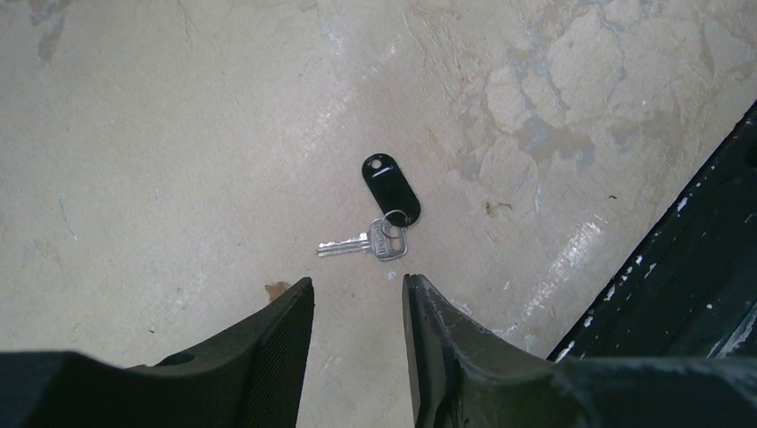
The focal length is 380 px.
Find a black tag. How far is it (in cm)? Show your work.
Pixel: (382, 176)
Opposite edges: (371, 156), (411, 224)
Apparent size = √((411 − 371)² + (224 − 156)²) = 79 px
Real size ≈ 4.8 cm
Depth = focal length × real size / apparent size = 380 × 4.8 / 79 = 23.1 cm
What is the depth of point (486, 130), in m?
0.237
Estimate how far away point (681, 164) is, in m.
0.229
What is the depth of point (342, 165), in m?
0.237
